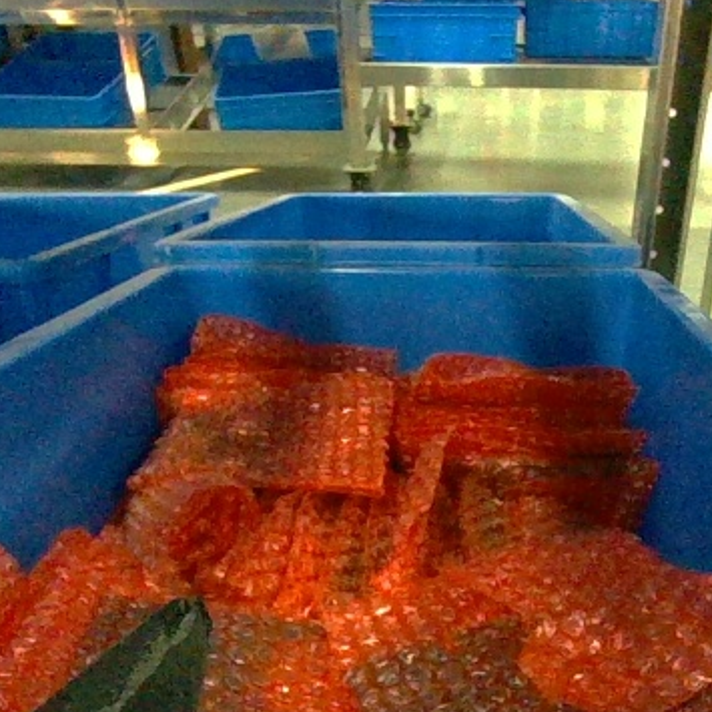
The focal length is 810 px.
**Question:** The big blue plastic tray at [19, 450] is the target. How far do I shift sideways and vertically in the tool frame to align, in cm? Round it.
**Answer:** left by 21; down by 12

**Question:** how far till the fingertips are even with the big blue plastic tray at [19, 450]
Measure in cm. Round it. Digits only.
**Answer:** 23

